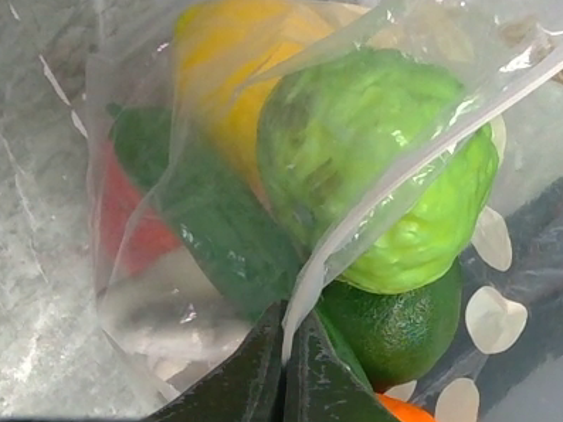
> How far is pixel (88, 36) from where the picture was taken? No need to be exact. Write numbers in words.
thirty centimetres
> How far is pixel (552, 388) from where the picture was taken? No need to be exact. Write numbers in words.
forty-six centimetres
> How far is pixel (33, 13) from where the picture was taken? No need to be exact. Write numbers in words.
twenty-nine centimetres
> How far is pixel (111, 0) from where the picture was taken? No need to be exact. Write numbers in words.
thirty centimetres
> How far is pixel (2, 98) from where the picture was taken? No need to be exact. Write numbers in words.
twenty-eight centimetres
